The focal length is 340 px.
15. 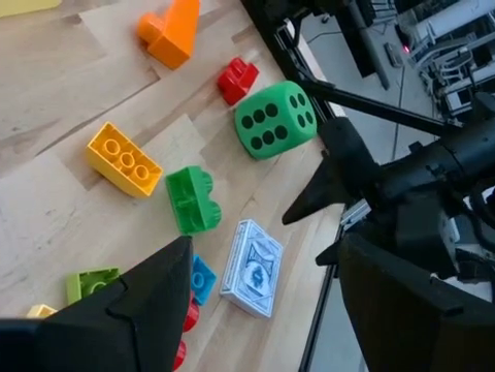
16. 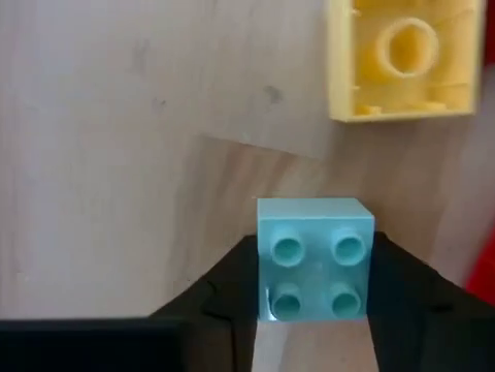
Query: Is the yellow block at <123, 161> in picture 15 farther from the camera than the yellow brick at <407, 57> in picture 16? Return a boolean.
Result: True
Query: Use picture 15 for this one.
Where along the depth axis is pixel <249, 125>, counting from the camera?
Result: 0.426 m.
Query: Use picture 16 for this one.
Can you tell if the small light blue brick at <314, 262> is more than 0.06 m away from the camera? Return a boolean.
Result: True
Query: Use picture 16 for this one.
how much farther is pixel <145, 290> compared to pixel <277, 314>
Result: 0.024 m.
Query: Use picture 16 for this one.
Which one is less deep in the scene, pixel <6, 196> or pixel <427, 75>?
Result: Pixel <427, 75>.
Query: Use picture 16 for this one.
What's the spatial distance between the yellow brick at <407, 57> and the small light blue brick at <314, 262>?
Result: 0.055 m.
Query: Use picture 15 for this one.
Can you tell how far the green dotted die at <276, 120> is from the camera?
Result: 0.406 m.
